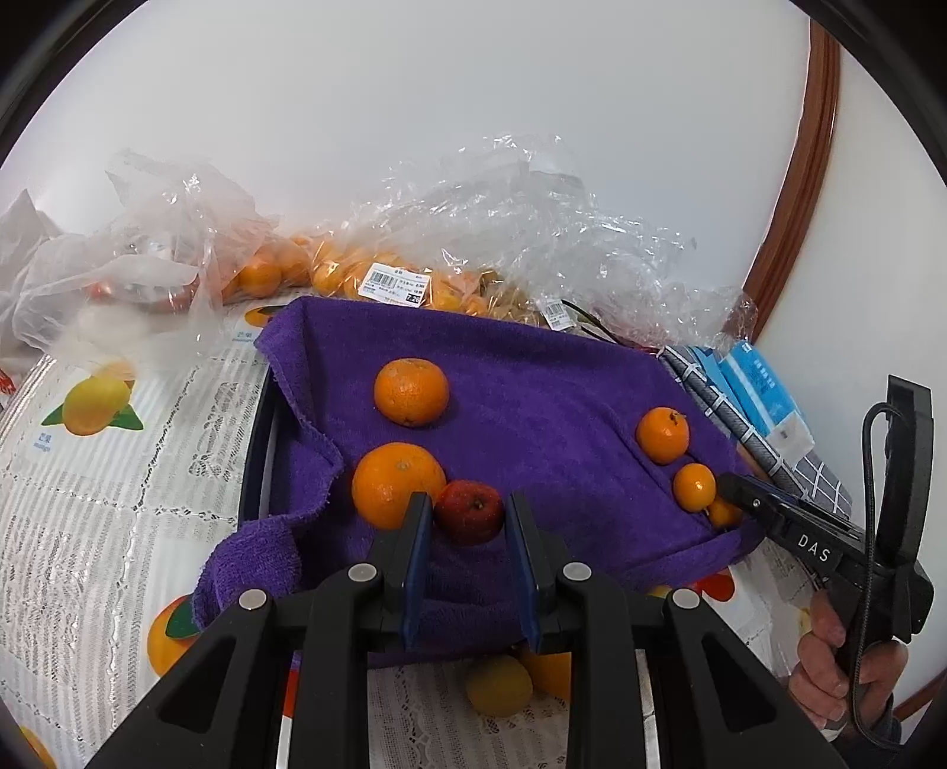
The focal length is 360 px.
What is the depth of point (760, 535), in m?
0.183
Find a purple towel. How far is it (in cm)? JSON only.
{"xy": [532, 390], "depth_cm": 27.2}
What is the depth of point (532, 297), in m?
0.337
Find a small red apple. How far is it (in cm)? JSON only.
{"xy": [467, 511], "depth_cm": 11.6}
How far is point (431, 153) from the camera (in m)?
0.316
